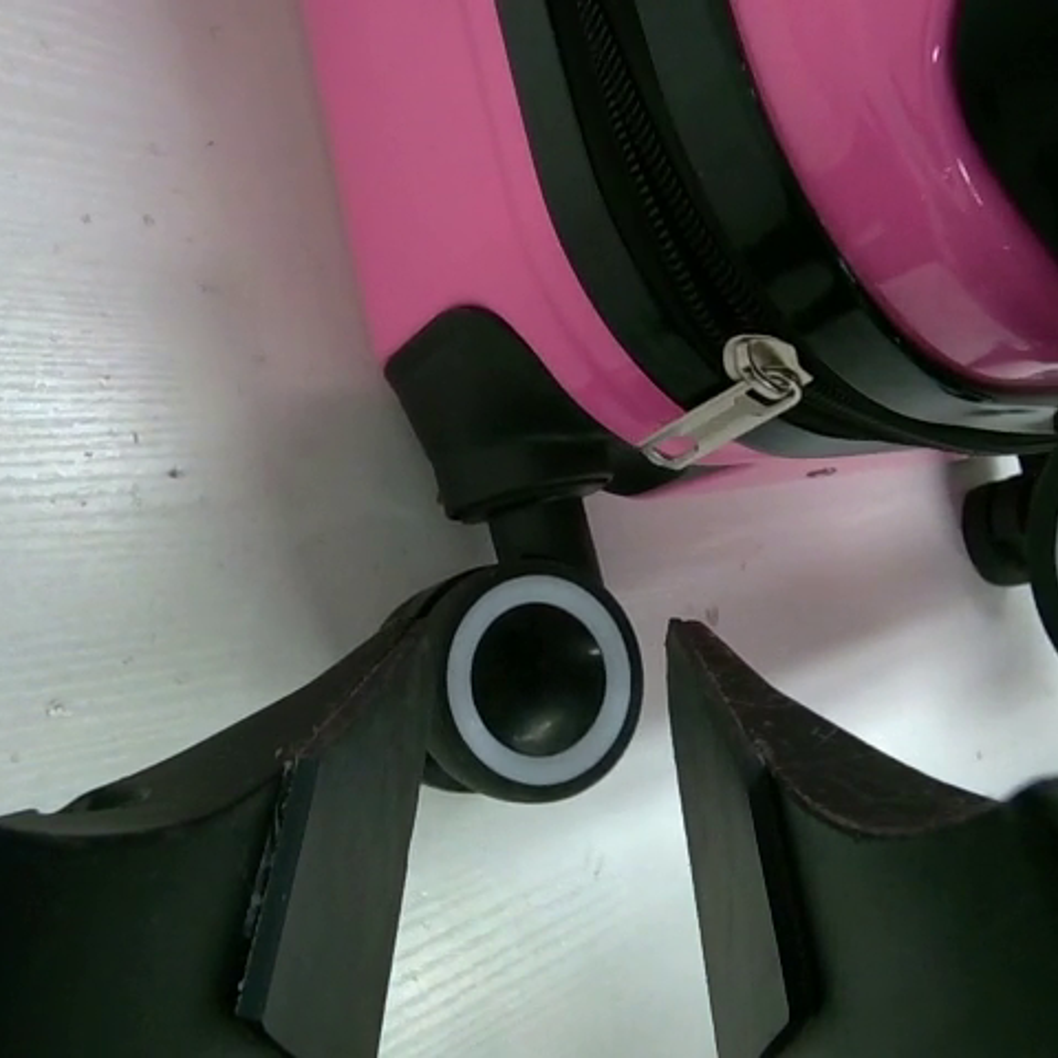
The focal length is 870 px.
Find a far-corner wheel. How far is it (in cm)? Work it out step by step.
Pixel: (536, 673)
Opposite edges: (534, 801), (538, 563)
Apparent span = sqrt((538 - 534)^2 + (801 - 563)^2) = 238 px
True span ≈ 5.2 cm
Depth = focal length * true span / apparent span = 870 * 5.2 / 238 = 19.0 cm
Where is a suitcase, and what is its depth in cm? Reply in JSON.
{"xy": [693, 243], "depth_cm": 13.9}
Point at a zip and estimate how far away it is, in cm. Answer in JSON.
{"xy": [721, 307], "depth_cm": 14.3}
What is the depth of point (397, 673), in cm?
11.8
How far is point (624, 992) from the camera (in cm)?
24.4
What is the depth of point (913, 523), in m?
0.398
